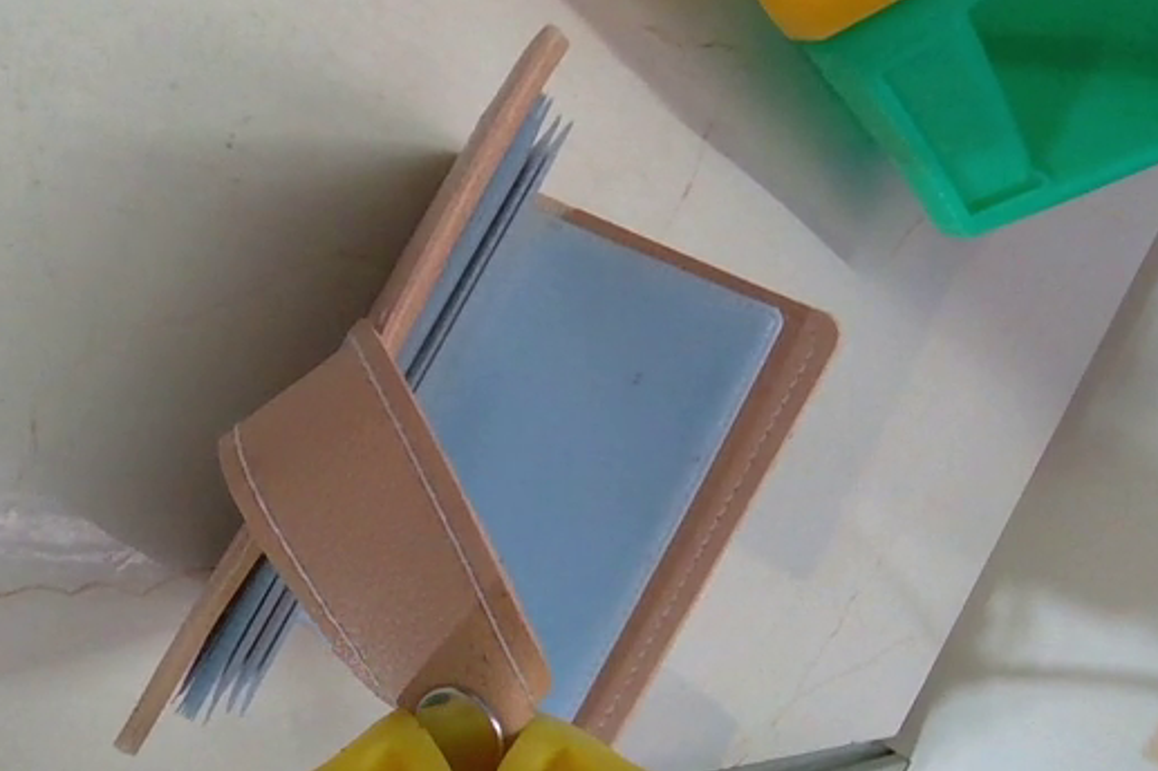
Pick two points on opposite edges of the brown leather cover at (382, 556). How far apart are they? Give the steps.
Physical size ≈ 1.9 cm
Endpoints: (301, 600), (471, 509)
Size in the image = sqrt((471 - 301)^2 + (600 - 509)^2) = 193 px
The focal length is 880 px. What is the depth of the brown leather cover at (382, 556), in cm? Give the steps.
Distance = focal length * physical size / size in the image = 880 * 1.9 / 193 = 8.7 cm
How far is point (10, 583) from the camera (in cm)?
14.9
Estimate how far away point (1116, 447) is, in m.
0.574
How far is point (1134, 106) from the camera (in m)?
0.242
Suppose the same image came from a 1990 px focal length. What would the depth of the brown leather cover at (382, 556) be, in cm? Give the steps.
Distance = focal length * physical size / size in the image = 1990 * 1.9 / 193 = 19.6 cm
